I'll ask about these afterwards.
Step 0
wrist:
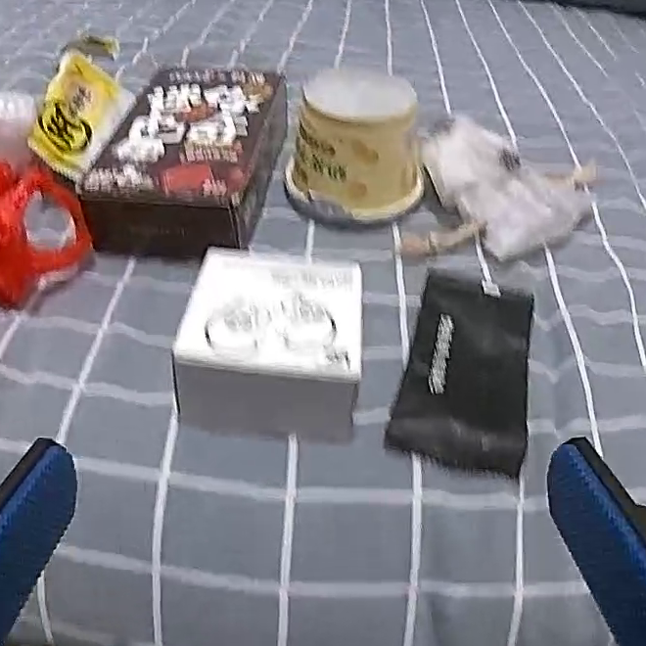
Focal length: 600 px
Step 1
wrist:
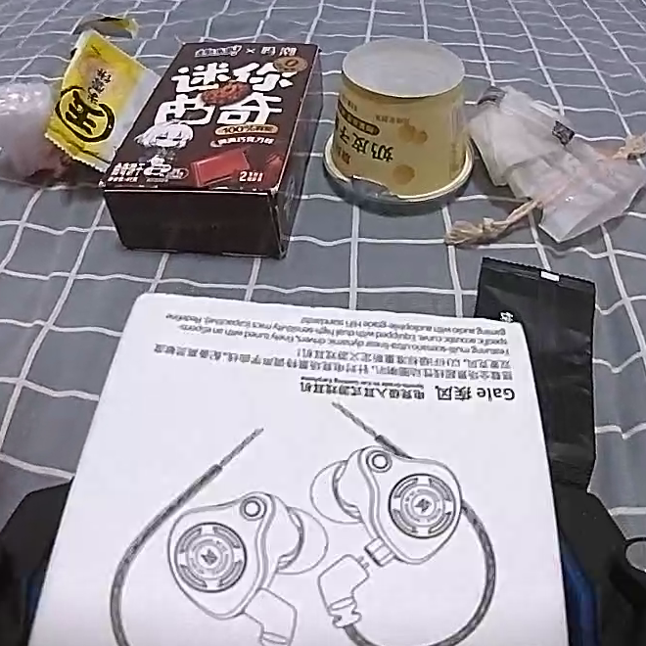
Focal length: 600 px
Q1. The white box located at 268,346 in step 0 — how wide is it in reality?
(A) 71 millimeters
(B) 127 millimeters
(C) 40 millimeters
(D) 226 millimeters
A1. (A)

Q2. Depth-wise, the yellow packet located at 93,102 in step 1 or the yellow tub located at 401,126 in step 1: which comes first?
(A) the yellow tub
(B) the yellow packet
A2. (A)

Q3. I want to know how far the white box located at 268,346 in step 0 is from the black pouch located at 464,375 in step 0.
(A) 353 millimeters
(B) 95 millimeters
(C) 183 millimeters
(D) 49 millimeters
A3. (B)

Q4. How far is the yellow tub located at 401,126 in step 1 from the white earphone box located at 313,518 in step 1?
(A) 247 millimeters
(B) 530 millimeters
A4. (A)

